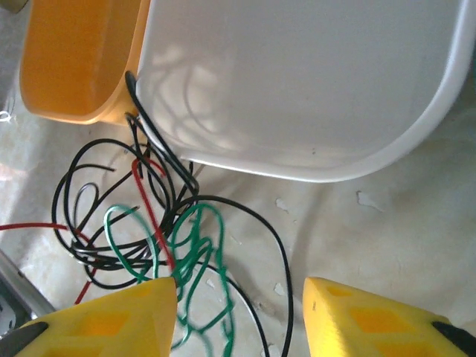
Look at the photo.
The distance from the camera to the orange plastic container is 29 centimeters.
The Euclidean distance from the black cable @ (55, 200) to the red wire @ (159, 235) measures 17 centimeters.
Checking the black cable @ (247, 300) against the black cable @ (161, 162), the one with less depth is the black cable @ (247, 300).
